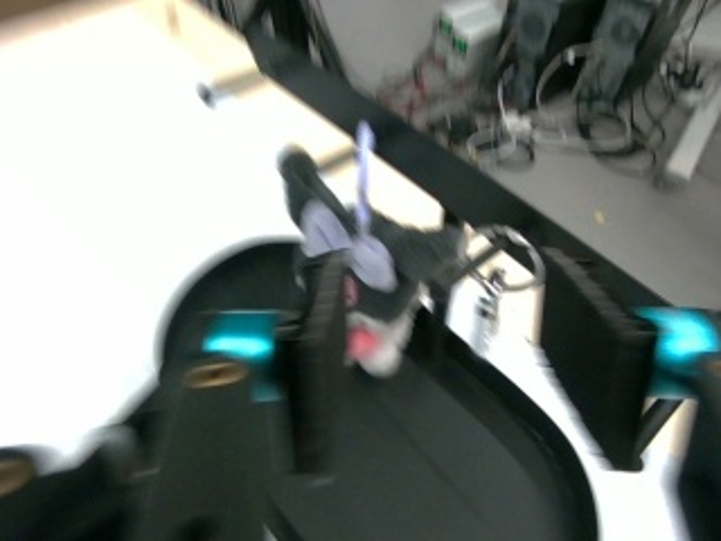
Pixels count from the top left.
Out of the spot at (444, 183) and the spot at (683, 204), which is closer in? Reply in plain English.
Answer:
The nearer to the camera, of the spot at (444, 183) and the spot at (683, 204), is the spot at (444, 183).
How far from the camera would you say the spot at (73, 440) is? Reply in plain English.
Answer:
Along the camera's viewing axis, the spot at (73, 440) is 30.3 cm out.
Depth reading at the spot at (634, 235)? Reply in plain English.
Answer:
The spot at (634, 235) sits 126.1 cm from the camera.
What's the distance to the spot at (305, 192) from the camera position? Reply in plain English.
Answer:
The distance between the lens and the spot at (305, 192) is 21.8 cm.
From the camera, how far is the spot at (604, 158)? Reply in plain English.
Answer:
The camera sees the spot at (604, 158) at a depth of 142.5 cm.
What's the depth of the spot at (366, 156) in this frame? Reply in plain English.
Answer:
Measured from the camera, the spot at (366, 156) is 18.0 cm away.
